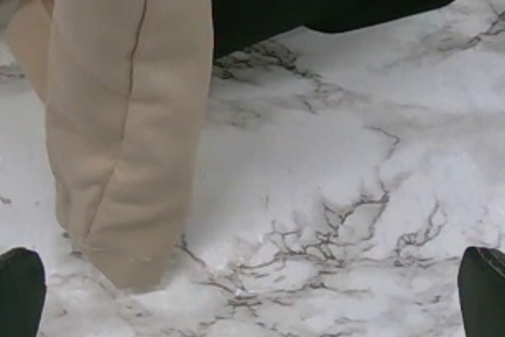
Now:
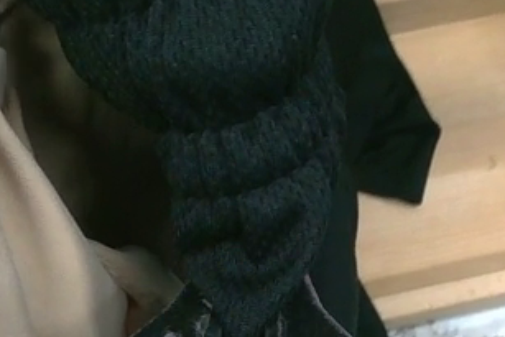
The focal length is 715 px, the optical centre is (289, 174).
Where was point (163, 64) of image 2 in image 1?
out of view
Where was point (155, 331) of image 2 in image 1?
on the gripper
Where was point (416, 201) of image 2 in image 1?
out of view
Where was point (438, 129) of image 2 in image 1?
out of view
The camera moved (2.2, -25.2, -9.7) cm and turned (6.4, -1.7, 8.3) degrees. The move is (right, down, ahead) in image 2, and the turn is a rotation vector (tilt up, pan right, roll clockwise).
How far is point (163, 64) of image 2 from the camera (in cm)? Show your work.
In image 1: out of view, so can't triangulate
Depth ≈ 10.1 cm
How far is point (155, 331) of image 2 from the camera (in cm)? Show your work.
In image 1: it moves with the camera, so can't triangulate
Depth ≈ 9.7 cm
